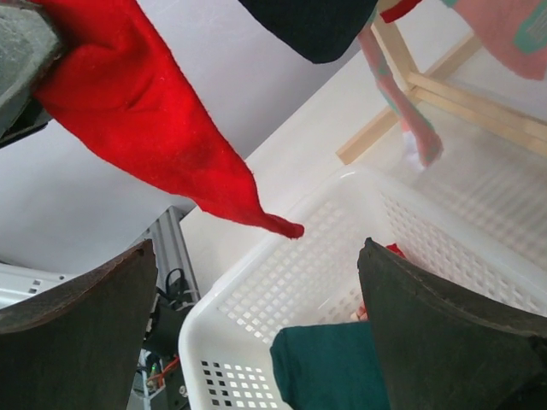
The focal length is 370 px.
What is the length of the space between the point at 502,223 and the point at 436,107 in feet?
0.630

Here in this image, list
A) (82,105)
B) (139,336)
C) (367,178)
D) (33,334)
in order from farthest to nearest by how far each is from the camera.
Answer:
1. (367,178)
2. (82,105)
3. (139,336)
4. (33,334)

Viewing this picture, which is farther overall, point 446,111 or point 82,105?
point 446,111

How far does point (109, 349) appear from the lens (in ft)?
0.325

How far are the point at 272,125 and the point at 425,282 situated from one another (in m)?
0.679

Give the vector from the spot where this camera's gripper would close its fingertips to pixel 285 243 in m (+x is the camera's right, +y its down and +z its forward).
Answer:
(0.018, 0.023, 0.227)

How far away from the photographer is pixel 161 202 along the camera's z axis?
760 mm

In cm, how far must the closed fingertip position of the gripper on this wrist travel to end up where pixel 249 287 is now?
24.6

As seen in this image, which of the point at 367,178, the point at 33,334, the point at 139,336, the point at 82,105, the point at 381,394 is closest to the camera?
the point at 33,334

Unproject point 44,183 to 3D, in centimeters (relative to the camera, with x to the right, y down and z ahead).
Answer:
(-42.0, -4.0, 65.7)

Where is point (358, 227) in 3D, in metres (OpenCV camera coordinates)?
(0.089, 0.024, 0.390)

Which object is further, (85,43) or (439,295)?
(85,43)

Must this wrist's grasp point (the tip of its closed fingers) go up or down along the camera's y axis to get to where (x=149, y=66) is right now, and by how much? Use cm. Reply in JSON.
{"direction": "up", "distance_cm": 6.6}

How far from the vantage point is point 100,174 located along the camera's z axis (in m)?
0.684

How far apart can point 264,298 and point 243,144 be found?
427 millimetres

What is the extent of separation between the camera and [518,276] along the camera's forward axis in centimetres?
22.6

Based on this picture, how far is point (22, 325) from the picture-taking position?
0.218 feet

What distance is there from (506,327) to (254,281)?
32.7 cm

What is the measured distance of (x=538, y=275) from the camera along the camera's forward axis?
0.219 m

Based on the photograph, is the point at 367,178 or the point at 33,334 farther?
the point at 367,178

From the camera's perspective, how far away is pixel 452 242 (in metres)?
0.274

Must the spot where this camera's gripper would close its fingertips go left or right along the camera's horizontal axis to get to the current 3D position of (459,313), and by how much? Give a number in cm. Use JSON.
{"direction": "right", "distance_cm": 4.6}

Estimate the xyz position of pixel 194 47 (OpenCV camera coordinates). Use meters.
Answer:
(-0.136, -0.270, 0.624)

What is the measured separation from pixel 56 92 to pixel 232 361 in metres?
0.322

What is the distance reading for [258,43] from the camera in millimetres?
657

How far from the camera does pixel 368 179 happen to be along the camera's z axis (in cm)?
34.6

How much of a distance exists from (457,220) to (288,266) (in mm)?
175
